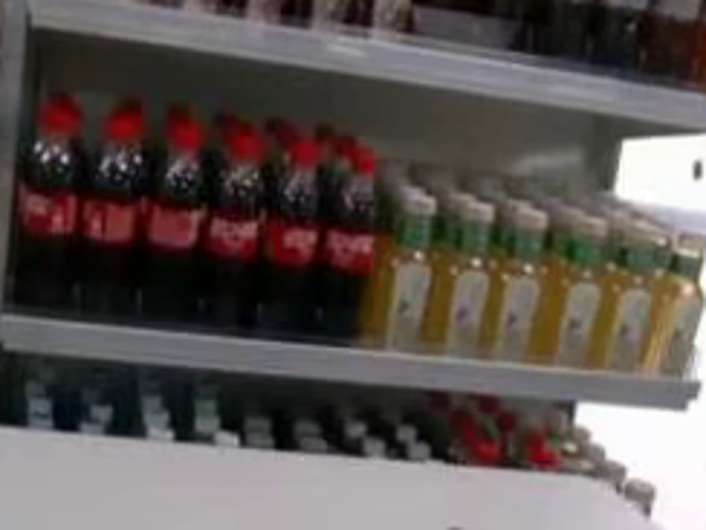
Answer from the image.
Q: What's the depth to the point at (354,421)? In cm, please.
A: Roughly 134.1 cm.
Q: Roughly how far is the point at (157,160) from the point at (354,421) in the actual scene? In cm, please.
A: Roughly 46.7 cm.
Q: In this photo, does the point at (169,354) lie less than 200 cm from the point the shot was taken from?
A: Yes.
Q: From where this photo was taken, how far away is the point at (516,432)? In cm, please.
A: Roughly 136.2 cm.
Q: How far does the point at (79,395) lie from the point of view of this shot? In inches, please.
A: Roughly 49.9 in.
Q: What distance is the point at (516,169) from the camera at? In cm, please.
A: Roughly 157.4 cm.
